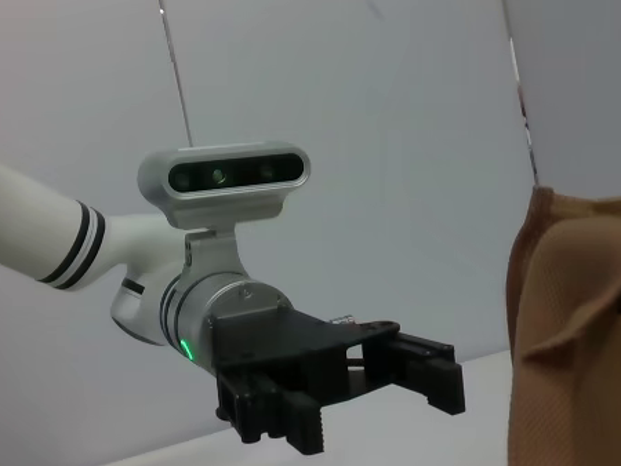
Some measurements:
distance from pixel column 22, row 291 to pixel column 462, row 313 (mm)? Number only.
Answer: 481
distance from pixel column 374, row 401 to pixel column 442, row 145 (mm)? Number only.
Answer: 299
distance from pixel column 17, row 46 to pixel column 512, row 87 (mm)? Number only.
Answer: 546
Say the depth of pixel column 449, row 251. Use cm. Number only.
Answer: 96.5
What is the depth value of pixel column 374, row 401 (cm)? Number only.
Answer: 89.3
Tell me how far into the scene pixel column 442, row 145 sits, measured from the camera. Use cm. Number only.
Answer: 95.6
